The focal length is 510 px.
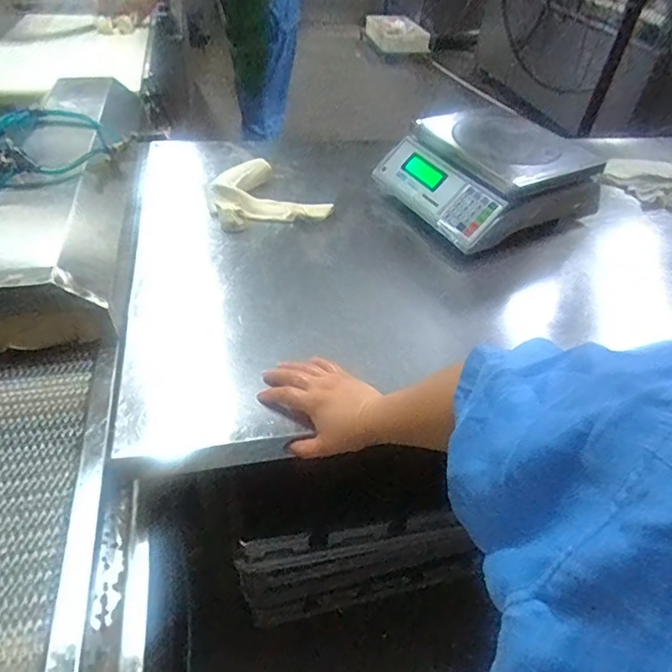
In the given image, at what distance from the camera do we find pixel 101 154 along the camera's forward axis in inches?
31.78

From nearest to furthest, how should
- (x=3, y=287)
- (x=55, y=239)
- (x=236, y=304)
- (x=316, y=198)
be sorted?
(x=3, y=287)
(x=55, y=239)
(x=236, y=304)
(x=316, y=198)

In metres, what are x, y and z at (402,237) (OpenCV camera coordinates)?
(0.117, -0.174, 0.894)

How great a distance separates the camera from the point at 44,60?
4.654ft

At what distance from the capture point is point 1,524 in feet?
1.589

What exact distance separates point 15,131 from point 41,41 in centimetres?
83.3

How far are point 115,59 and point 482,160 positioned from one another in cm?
127.5

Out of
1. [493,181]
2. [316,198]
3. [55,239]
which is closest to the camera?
[55,239]

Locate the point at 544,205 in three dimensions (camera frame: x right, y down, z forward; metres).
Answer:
(0.352, -0.221, 0.853)

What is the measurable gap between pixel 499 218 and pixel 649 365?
65.7 cm

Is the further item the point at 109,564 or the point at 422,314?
the point at 422,314

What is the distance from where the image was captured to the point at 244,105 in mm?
2141

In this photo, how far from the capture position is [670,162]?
3.584 ft

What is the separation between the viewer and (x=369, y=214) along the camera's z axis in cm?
93.9

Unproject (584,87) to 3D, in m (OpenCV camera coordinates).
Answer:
(0.722, -0.722, 1.467)

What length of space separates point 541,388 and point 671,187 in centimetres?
95.4

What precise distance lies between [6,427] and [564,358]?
0.577 meters

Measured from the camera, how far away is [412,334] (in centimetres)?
72.7

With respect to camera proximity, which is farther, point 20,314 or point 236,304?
point 236,304

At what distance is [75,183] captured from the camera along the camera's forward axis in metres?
0.752

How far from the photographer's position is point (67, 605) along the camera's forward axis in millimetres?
434

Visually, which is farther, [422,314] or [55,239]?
[422,314]

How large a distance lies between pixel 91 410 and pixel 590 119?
1.745 meters
